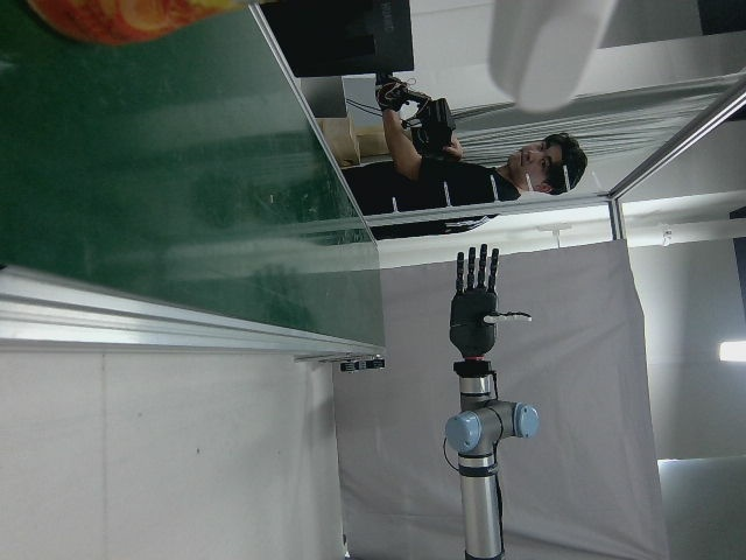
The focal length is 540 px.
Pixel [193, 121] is 0.0 cm above the table.
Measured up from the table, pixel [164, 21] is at 3.8 cm.
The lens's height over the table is 12.1 cm.
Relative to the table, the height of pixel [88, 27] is 1.6 cm.
